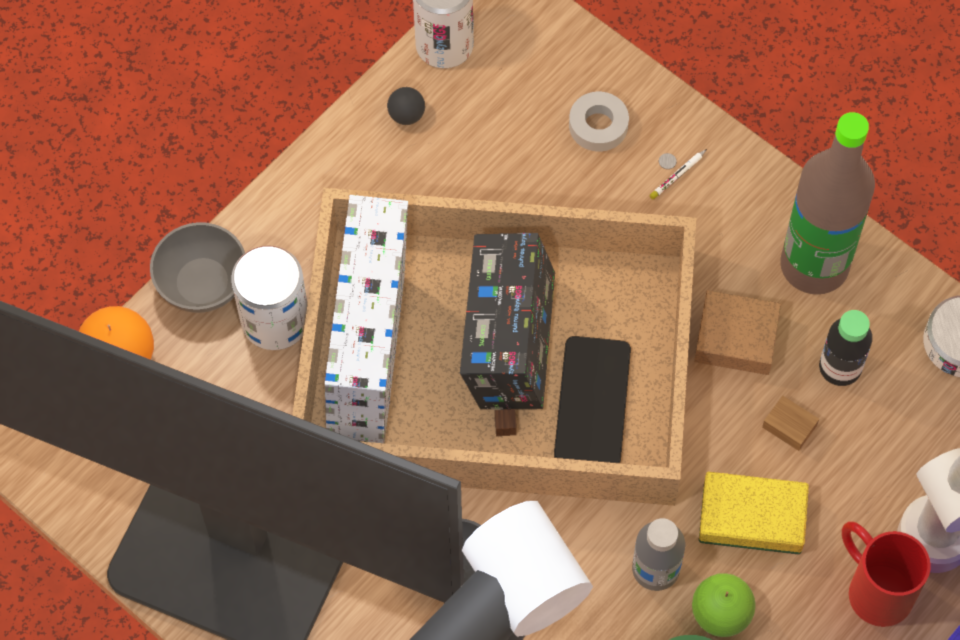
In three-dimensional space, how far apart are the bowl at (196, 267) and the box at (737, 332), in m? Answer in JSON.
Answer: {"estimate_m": 0.59}
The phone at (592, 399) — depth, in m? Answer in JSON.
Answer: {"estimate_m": 2.51}
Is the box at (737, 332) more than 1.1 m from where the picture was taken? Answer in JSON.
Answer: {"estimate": true}
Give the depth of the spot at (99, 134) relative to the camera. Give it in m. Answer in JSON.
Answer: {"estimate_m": 3.42}
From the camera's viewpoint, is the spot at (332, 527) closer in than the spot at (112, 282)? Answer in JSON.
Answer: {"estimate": true}
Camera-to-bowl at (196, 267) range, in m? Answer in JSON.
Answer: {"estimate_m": 2.58}
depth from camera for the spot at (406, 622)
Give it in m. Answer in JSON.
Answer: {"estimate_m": 2.42}
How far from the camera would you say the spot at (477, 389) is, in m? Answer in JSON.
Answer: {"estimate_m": 2.46}
